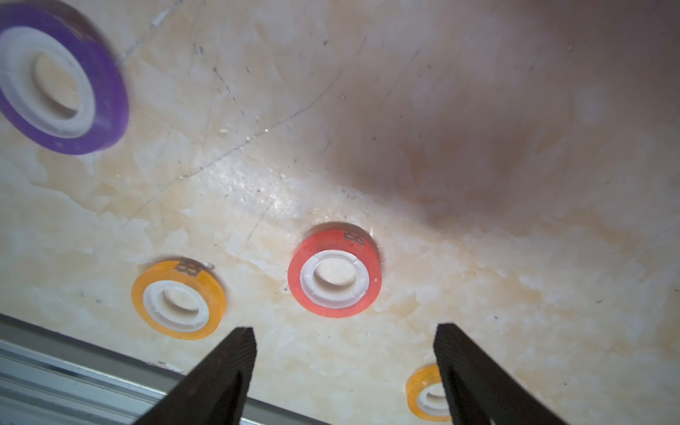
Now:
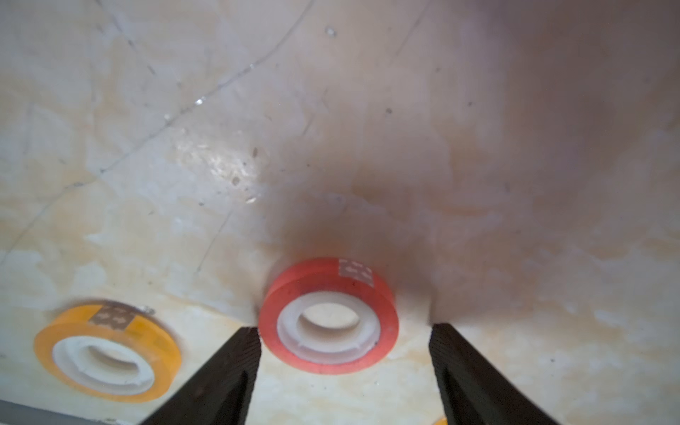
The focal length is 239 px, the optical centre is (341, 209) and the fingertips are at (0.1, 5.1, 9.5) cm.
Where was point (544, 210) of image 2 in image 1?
[473, 201]
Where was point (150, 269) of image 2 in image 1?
[218, 235]
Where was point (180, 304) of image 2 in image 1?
[233, 261]
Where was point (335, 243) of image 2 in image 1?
[341, 219]
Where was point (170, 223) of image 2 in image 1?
[237, 203]
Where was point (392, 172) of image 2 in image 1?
[376, 174]
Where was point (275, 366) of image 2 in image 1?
[293, 315]
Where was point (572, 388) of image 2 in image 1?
[515, 343]
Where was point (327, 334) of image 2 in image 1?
[333, 287]
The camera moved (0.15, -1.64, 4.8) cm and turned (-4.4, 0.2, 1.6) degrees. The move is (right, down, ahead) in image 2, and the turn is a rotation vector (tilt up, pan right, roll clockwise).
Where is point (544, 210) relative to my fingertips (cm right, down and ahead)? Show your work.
In image 1: (473, 201)
Lens distortion: small
With the camera's turn undone = (473, 201) rotated by (4.4, -0.2, -1.6) degrees = (472, 179)
Disparity in x = 472 − 544 = -72 px
Pixels from centre = 472 − 341 = 131 px
Depth = (focal length × move right − pixels from centre × move ahead) / disparity = (239 × 0.15 − 131 × 4.8) / (-72) = (35.85 − 628.8) / (-72) = -592.95 / (-72) = 8.2 cm
Right of the camera = (x − centre x) × depth / focal length = (544 − 341) × 8.2 / 239 = 7.0 cm
Down from the camera = (y − centre y) × depth / focal length = (210 − 209) × 8.2 / 239 = 0.0 cm
From the fingertips = (right, down, depth) − fingertips = (7.0, 0.0, 8.2) − (0.1, 5.1, 9.5) = (6.9, -5.1, -1.3) cm
Is that point where the fingertips would close? no
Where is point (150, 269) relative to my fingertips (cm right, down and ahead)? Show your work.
In image 1: (218, 235)
Lens distortion: small
With the camera's turn undone = (218, 235) rotated by (4.4, -0.2, -1.6) degrees = (218, 220)
Disparity in x = 218 − 150 = 68 px
Pixels from centre = 218 − 341 = -123 px
Depth = (focal length × move right − pixels from centre × move ahead) / disparity = (239 × 0.15 − (-123) × 4.8) / 68 = (35.85 − (-590.4)) / 68 = 626.25 / 68 = 9.2 cm
Right of the camera = (x − centre x) × depth / focal length = (150 − 341) × 9.2 / 239 = -7.4 cm
Down from the camera = (y − centre y) × depth / focal length = (269 − 209) × 9.2 / 239 = 2.3 cm
From the fingertips = (right, down, depth) − fingertips = (-7.4, 2.3, 9.2) − (0.1, 5.1, 9.5) = (-7.5, -2.8, -0.3) cm
Is that point where the fingertips would close? no
